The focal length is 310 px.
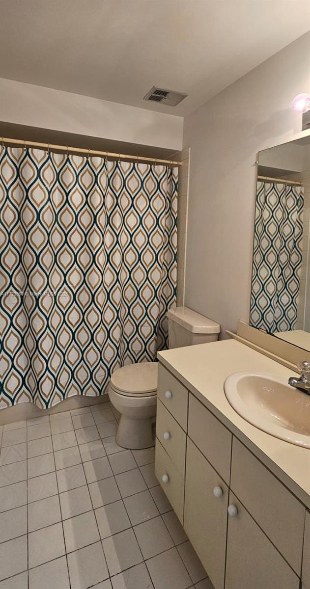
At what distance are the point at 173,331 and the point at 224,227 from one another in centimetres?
81

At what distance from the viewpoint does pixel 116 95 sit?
80.4 inches

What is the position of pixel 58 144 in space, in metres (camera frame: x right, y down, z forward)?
(-0.75, -1.17, 2.44)

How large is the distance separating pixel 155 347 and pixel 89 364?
0.55 m

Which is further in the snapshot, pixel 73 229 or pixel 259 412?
pixel 73 229

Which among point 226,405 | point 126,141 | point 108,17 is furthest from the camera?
point 126,141

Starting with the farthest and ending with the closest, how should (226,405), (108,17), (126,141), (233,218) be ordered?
(126,141)
(233,218)
(108,17)
(226,405)

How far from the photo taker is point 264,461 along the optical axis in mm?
862

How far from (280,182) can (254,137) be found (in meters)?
0.33

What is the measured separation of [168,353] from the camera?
1521 mm

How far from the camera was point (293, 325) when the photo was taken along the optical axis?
4.83 feet

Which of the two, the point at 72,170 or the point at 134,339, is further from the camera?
the point at 134,339

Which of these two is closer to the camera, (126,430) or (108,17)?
(108,17)

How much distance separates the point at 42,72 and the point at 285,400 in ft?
6.90

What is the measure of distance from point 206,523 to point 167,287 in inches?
65.5

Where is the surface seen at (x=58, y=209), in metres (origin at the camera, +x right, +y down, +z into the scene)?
(-0.65, -0.57, 2.11)

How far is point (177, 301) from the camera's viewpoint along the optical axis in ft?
8.56

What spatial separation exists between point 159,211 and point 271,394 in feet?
5.28

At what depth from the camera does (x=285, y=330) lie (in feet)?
4.96

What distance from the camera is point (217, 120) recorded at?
1965mm

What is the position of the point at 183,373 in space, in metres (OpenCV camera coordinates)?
(0.12, 0.33, 1.31)

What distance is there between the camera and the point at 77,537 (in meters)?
1.42

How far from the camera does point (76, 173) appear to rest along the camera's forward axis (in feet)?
6.97
